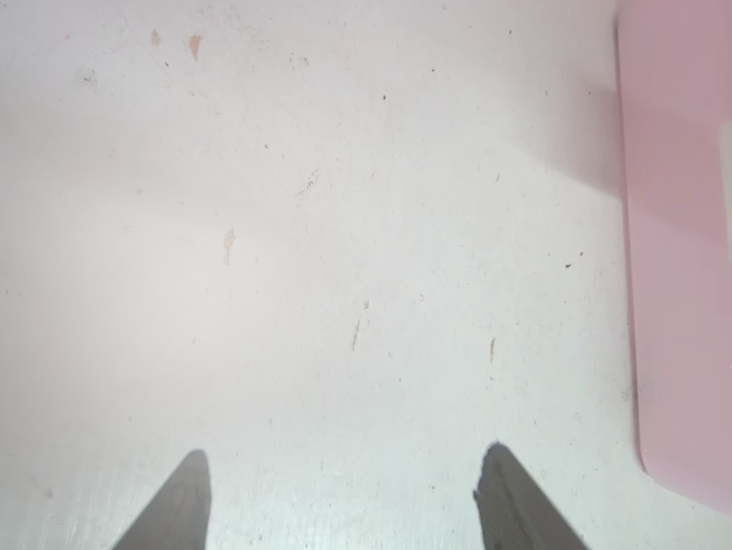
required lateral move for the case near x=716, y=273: right
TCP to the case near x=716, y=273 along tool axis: 4.5 inches
